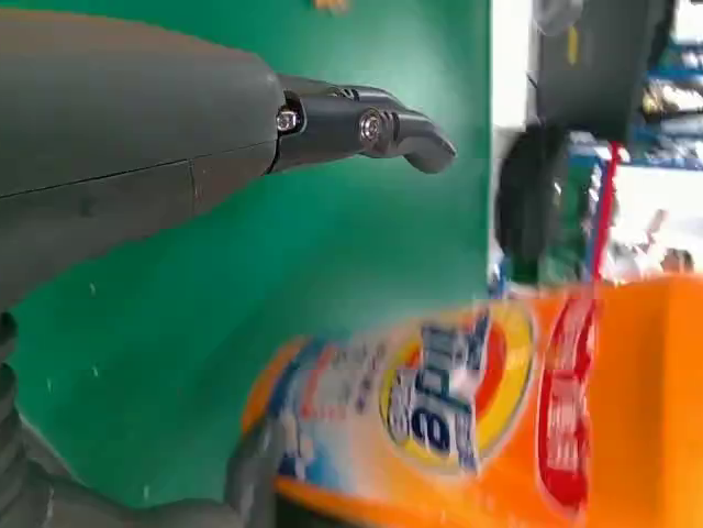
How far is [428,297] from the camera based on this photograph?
690 millimetres

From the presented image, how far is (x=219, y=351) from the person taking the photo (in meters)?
0.362

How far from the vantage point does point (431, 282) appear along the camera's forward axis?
683 mm

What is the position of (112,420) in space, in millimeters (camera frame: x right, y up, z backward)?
(-154, -101, -294)

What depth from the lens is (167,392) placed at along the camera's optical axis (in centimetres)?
32.7

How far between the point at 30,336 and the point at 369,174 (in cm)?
34.0

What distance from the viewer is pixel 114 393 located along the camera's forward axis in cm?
29.3

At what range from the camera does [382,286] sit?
1.846 ft

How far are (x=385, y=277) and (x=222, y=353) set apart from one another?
0.824ft

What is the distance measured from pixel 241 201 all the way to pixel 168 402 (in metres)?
0.154

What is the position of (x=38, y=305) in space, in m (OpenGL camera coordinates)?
(-0.169, -0.022, -0.246)

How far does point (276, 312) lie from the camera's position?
0.410m

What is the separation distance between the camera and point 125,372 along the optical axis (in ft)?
0.971

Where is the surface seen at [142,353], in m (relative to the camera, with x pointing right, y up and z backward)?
(-0.138, -0.059, -0.304)

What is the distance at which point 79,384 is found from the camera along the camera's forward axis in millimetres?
273

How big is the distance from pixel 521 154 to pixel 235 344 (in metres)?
0.672
